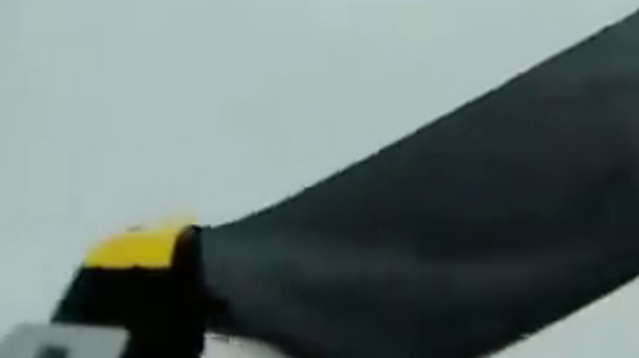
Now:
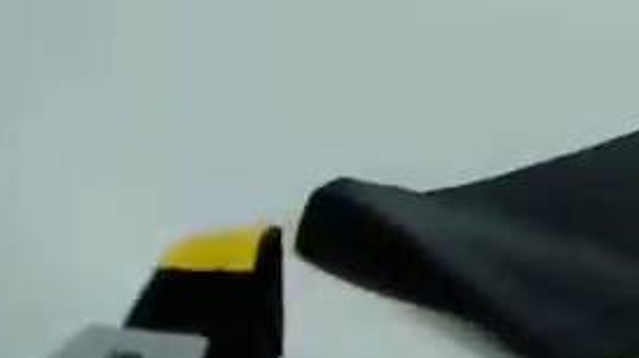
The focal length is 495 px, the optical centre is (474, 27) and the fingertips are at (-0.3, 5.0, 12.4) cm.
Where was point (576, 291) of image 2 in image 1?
[381, 302]
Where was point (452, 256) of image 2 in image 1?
[240, 290]
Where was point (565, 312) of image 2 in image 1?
[369, 326]
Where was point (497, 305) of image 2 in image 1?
[294, 329]
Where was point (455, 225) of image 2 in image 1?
[251, 254]
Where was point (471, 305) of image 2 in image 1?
[274, 332]
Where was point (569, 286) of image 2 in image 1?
[373, 298]
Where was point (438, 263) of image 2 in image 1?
[229, 300]
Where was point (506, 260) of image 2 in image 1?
[297, 284]
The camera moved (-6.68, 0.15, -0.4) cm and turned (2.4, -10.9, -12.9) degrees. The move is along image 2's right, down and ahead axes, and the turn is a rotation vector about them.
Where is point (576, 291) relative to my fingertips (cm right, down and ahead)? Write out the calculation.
In image 1: (381, 302)
Lens distortion: too large to triangulate
Estimated depth ≈ 16.9 cm
Right of the camera ≈ 3.9 cm
Down from the camera ≈ 10.2 cm
Offset = (right, down, depth) - fingertips = (3.9, 10.2, 16.9) - (-0.3, 5.0, 12.4) = (4.2, 5.2, 4.5) cm
Between the fingers? no
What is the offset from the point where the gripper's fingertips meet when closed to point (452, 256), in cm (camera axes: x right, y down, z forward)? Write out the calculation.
In image 1: (240, 290)
Lens distortion: too large to triangulate
Estimated depth ≈ 16.6 cm
Right of the camera ≈ -0.8 cm
Down from the camera ≈ 8.3 cm
Offset = (right, down, depth) - fingertips = (-0.8, 8.3, 16.6) - (-0.3, 5.0, 12.4) = (-0.5, 3.3, 4.2) cm
Between the fingers? no
